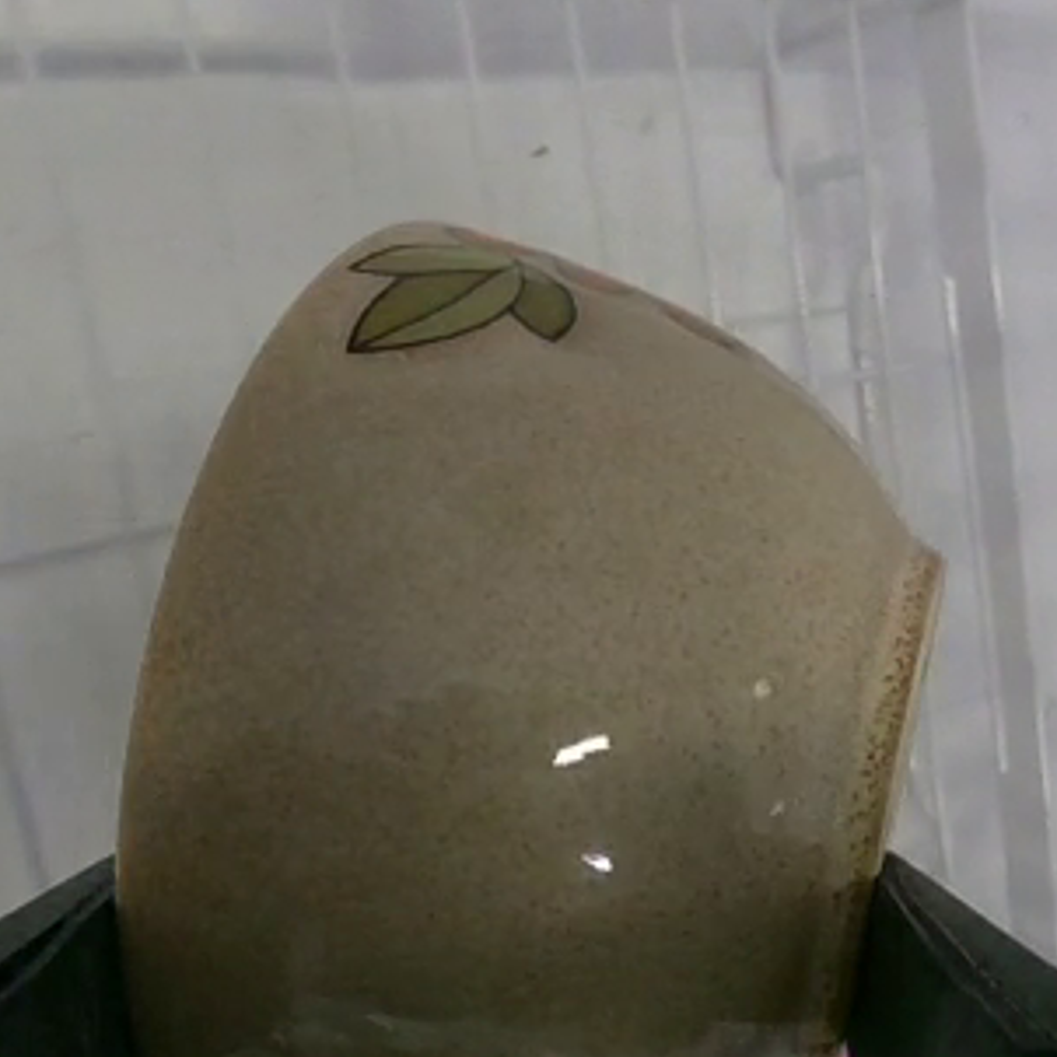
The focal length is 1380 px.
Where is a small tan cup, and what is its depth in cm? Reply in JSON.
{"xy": [540, 638], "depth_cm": 11.6}
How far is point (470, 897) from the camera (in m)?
0.117
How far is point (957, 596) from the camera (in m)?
0.410
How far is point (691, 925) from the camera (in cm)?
12.0
